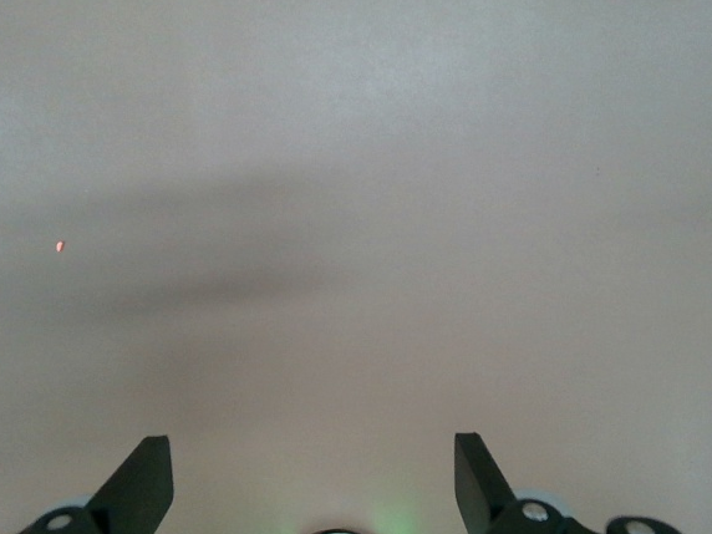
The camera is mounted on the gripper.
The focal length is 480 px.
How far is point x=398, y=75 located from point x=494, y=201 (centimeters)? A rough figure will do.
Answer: 19 cm
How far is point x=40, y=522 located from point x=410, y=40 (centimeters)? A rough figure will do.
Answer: 54 cm
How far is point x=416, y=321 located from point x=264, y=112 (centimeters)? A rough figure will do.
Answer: 32 cm
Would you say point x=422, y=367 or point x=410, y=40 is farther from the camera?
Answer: point x=422, y=367
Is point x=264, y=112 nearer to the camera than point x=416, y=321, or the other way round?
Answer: point x=264, y=112
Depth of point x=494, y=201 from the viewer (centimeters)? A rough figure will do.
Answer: 59 cm
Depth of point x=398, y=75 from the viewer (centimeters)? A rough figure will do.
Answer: 54 cm
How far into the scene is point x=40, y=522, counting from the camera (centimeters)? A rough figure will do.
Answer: 10 cm
